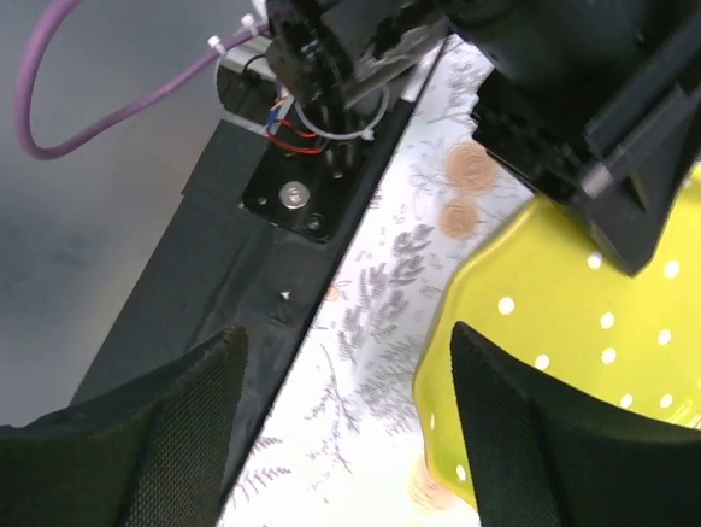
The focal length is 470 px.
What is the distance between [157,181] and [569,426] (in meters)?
0.335

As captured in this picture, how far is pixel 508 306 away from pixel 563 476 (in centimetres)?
13.6

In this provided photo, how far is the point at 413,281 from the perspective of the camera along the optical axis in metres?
0.325

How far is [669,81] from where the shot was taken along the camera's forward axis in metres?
0.151

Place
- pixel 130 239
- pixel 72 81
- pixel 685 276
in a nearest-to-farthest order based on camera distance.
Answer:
pixel 685 276
pixel 130 239
pixel 72 81

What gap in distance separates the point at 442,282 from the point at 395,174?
85 millimetres

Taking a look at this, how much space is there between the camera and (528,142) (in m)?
0.173

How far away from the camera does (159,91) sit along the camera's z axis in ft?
1.165

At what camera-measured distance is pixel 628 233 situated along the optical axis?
0.195m

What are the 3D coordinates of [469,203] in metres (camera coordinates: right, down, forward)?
(0.084, -0.043, 0.337)

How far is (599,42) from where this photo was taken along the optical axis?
14.3 cm

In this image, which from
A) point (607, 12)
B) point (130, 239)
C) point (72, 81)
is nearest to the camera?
point (607, 12)

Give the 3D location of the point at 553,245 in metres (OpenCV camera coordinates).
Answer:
(0.085, -0.008, 0.198)

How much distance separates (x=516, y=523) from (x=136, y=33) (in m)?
0.413

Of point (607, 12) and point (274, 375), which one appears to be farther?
point (274, 375)

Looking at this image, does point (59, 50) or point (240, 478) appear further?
point (59, 50)

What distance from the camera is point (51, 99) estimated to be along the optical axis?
359 millimetres

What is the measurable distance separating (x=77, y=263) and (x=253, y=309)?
13.0 centimetres

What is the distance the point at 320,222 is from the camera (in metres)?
0.334

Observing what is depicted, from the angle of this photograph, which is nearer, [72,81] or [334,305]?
[334,305]

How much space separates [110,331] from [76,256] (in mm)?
60

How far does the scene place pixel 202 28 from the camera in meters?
0.369

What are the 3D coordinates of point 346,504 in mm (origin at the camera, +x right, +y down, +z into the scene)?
(-3, 153, 296)
